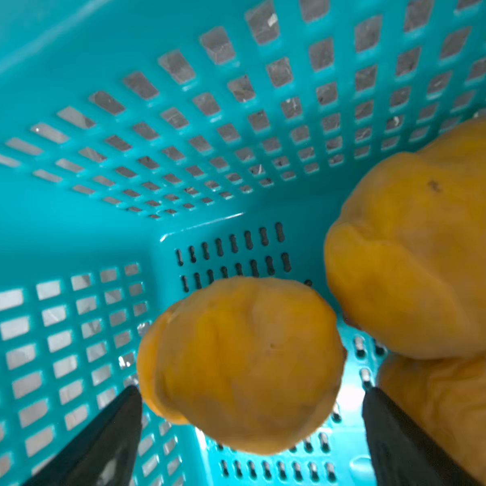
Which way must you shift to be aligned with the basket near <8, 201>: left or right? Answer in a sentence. To reach the basket near <8, 201>, the hand has to go left.
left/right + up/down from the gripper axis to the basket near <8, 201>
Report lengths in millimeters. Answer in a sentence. In the gripper's frame, pointing the fingers straight at the basket near <8, 201> calls for a shift of 86 mm to the left and 58 mm up.
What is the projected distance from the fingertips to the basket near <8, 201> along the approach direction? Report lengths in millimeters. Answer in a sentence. Along the tool axis, the basket near <8, 201> sits beyond the tool tip by 26 mm.
